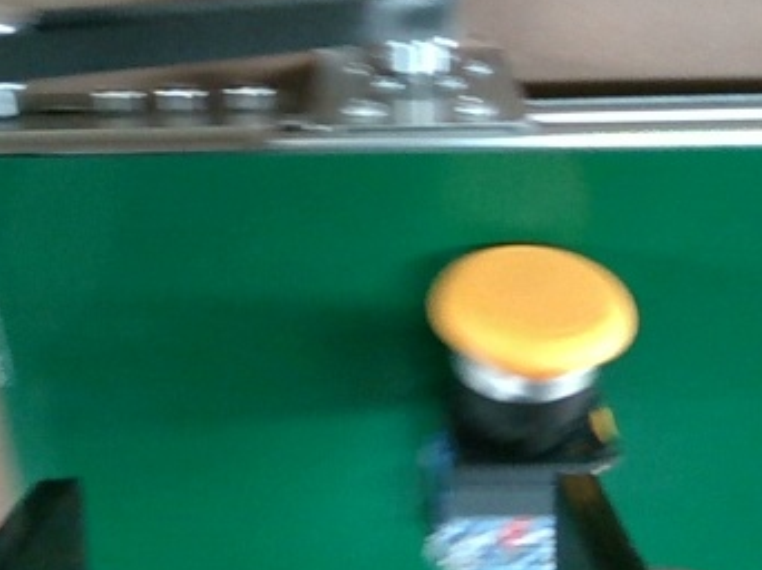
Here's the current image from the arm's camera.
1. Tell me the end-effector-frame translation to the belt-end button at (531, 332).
Right 4.2 cm; up 2.8 cm; forward 1.7 cm
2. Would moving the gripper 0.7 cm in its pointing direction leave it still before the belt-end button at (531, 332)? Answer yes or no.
Yes
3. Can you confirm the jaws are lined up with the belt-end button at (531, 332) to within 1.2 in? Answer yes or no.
No
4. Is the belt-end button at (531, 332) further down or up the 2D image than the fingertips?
Up
